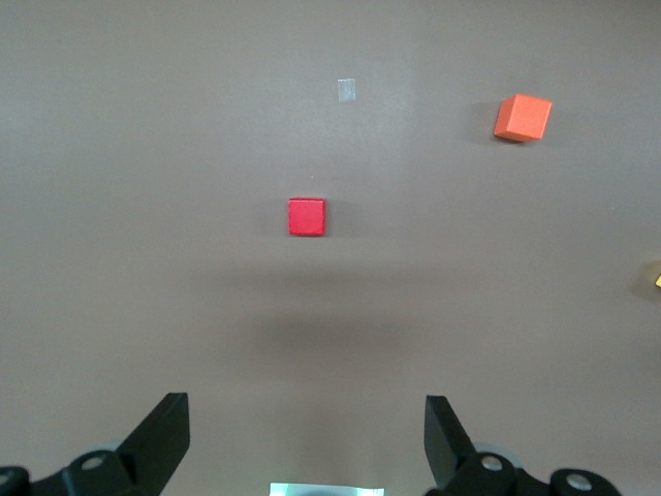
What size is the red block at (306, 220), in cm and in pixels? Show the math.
Actual size ≈ 5.2 cm
Endpoints: (306, 197), (306, 236)
Apparent size = 236 − 197 = 39 px
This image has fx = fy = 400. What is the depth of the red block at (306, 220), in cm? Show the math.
Depth = focal length × actual size / apparent size = 400 × 5.2 / 39 = 53.3 cm
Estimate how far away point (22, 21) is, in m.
0.549
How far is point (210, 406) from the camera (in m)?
0.657
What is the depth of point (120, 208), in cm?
59.6
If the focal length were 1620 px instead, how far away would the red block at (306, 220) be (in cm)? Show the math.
Depth = focal length × actual size / apparent size = 1620 × 5.2 / 39 = 216.0 cm
